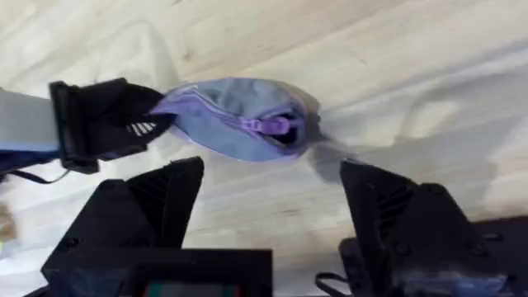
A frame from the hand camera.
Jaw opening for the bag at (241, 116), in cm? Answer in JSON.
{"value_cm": 9.5}
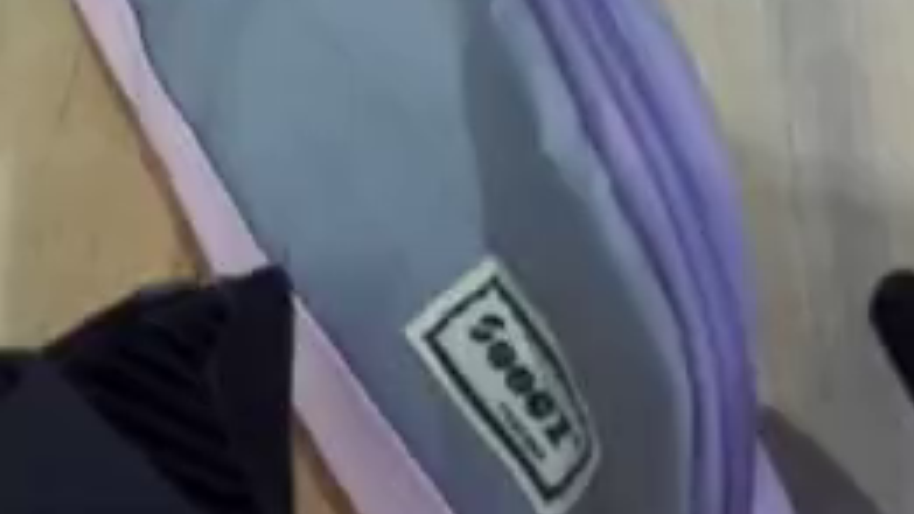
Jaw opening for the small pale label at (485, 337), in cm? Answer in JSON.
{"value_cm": 1.7}
